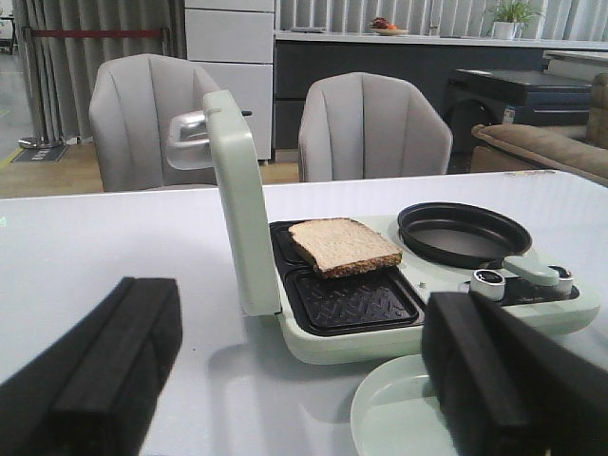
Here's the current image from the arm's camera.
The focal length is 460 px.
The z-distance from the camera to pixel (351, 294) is 490 mm.
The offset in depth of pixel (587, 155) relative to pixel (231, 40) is -1578 mm.
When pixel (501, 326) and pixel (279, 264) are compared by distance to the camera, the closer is pixel (501, 326).
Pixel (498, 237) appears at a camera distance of 631 mm.
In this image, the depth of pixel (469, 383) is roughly 83 mm.
